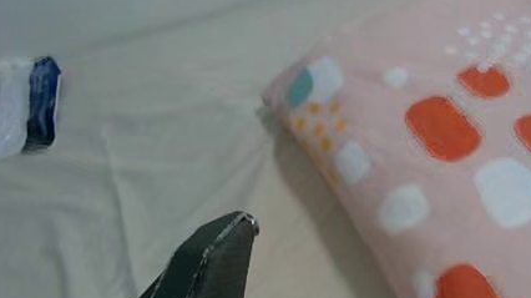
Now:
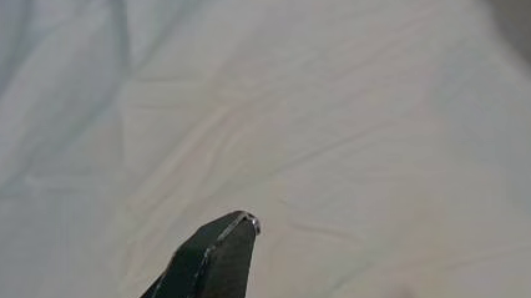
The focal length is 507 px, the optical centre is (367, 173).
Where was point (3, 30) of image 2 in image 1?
out of view
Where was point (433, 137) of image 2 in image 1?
out of view
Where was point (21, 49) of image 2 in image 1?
out of view
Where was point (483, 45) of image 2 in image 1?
out of view
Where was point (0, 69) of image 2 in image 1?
out of view
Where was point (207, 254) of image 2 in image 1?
on the gripper
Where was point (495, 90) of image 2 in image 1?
out of view
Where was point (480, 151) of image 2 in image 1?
out of view
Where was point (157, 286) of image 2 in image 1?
on the gripper
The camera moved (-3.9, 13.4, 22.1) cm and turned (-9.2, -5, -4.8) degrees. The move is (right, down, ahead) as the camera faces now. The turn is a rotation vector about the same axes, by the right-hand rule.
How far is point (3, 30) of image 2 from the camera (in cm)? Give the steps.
Same point in image 1: out of view, so can't triangulate
Depth ≈ 36.4 cm
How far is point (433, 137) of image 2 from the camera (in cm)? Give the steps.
Same point in image 1: out of view, so can't triangulate
Depth ≈ 24.0 cm
